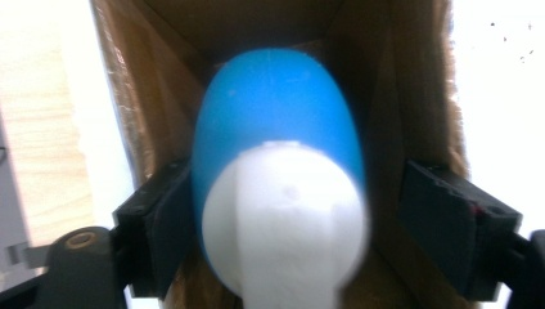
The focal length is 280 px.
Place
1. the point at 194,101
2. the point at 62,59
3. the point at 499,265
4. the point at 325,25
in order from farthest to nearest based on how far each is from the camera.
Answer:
the point at 62,59 > the point at 325,25 > the point at 194,101 > the point at 499,265

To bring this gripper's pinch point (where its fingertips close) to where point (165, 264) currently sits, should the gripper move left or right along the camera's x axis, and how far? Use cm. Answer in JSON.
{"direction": "left", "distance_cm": 3.7}

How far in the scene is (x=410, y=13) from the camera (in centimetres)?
9.4

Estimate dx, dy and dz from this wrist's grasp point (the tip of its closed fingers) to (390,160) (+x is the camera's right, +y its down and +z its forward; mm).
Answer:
(41, -5, 8)

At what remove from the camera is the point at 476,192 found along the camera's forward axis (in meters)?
0.064

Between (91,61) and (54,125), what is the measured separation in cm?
7.5

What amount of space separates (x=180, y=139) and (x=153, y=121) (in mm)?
18

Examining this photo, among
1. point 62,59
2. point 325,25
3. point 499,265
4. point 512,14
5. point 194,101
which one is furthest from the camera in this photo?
point 62,59

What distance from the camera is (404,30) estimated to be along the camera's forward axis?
0.325ft

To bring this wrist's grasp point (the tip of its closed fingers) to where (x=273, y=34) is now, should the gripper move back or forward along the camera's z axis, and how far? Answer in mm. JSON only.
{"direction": "forward", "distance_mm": 72}

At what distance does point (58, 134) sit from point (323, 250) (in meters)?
0.301

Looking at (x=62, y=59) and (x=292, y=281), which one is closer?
(x=292, y=281)

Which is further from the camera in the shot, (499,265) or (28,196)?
(28,196)

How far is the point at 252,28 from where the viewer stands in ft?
0.543

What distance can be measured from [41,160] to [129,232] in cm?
28.3

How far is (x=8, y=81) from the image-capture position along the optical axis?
0.264 meters

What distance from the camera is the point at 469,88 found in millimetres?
244

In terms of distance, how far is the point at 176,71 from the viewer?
128mm

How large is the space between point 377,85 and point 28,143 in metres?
0.319

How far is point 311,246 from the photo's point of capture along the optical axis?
0.210 feet

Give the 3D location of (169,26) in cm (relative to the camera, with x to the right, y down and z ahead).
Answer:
(-4.8, -5.9, 12.7)

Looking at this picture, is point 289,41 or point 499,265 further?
point 289,41

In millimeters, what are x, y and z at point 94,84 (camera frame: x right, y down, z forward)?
(-162, -64, 252)

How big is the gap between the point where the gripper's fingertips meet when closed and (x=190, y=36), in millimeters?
95

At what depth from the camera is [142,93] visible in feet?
0.295

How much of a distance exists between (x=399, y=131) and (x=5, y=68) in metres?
0.346

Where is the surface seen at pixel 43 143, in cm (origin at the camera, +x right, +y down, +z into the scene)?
(-22.3, -1.1, 26.9)
